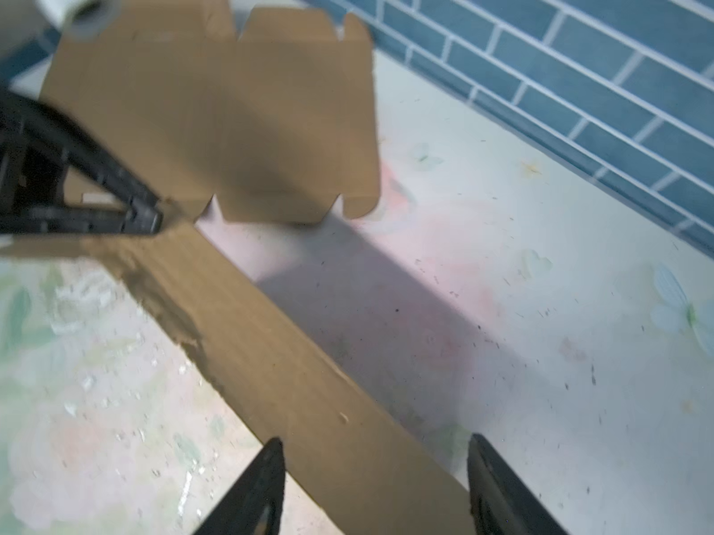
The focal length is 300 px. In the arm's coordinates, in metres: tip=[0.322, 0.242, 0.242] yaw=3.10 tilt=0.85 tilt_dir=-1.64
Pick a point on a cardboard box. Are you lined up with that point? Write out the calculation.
Cardboard box: pixel (365, 471)
Going straight down, the gripper lands at: (364, 438)
Offset right in the picture ≈ 0.000 m
Offset up in the picture ≈ -0.011 m
Picture right, in the arm's axes = (cos(yaw), sin(yaw)) = (cos(3.10), sin(3.10)) = (-0.999, 0.042)
Picture up, in the arm's axes = (-sin(yaw), cos(yaw)) = (-0.042, -0.999)
Move = offset right × picture right + offset up × picture up = 0.000 × (-0.999, 0.042) + (-0.011) × (-0.042, -0.999) = (0.000, 0.011) m
Target = tip + move = (0.322, 0.242) + (0.000, 0.011) = (0.322, 0.253) m
Length of the move = √(0.000² + 0.011²) = 0.011 m
Lined up (within 0.02 m)? 0.011 < 0.02, so yes
